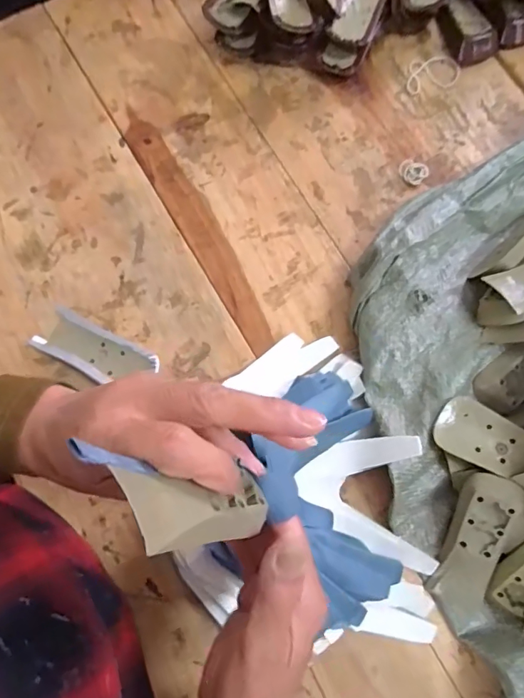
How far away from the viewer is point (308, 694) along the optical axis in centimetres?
32.9

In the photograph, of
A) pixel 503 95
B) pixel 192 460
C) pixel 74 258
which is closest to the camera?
pixel 192 460

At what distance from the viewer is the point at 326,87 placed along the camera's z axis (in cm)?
49.8

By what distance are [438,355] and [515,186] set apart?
0.178 m

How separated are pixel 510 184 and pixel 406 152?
0.105 metres

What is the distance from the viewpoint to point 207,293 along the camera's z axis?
0.431m

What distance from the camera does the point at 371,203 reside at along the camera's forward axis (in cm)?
45.4

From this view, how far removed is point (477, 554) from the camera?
1.082ft

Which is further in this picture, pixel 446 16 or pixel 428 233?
pixel 446 16

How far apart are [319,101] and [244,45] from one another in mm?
94

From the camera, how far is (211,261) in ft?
1.439

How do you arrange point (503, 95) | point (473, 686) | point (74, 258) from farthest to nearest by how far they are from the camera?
point (503, 95) > point (74, 258) > point (473, 686)

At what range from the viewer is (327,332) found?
16.50 inches

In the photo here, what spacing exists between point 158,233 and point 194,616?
0.346 m

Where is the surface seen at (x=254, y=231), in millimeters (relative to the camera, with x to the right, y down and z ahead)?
(-6, -108, 452)

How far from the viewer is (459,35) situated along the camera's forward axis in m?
0.498

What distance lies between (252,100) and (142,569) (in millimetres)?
463

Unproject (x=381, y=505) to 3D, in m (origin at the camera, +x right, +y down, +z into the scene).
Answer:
(0.102, 0.135, 0.369)

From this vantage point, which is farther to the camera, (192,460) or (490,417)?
(490,417)

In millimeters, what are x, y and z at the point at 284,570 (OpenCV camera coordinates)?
(11, 103, 197)

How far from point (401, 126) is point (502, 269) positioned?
19.5 cm

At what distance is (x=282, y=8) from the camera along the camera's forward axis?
17.97 inches
